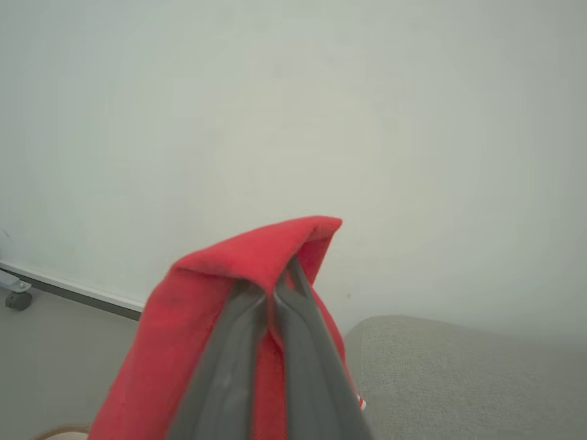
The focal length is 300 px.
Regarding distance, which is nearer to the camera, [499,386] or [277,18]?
[499,386]

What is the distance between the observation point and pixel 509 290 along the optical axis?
1.789 ft

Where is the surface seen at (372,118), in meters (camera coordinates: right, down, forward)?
(0.134, -0.171, 0.518)

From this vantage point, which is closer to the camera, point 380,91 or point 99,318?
point 380,91

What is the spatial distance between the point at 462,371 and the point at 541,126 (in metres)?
0.39

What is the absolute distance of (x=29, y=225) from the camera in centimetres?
80.2

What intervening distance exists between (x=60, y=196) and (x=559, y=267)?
3.683ft

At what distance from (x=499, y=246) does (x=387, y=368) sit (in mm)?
325

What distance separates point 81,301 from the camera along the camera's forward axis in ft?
2.76

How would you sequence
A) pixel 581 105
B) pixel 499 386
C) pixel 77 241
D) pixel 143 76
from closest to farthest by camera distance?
pixel 499 386, pixel 581 105, pixel 143 76, pixel 77 241

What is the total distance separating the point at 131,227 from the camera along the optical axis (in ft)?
2.35

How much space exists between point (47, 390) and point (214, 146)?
667 mm

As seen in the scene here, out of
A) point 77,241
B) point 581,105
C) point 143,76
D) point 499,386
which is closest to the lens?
point 499,386

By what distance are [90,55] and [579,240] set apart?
39.06 inches

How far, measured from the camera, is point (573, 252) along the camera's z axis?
50.1 cm

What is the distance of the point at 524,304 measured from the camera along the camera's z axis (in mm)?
546

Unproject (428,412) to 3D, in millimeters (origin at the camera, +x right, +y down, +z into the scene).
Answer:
(150, 213, 307)

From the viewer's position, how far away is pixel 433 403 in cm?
31.8

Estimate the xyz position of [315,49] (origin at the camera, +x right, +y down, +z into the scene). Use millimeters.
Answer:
(36, -281, 506)

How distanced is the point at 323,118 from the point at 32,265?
97.9cm

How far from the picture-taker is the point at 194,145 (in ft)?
2.01

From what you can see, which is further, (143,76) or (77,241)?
(77,241)

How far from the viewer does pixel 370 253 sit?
590mm
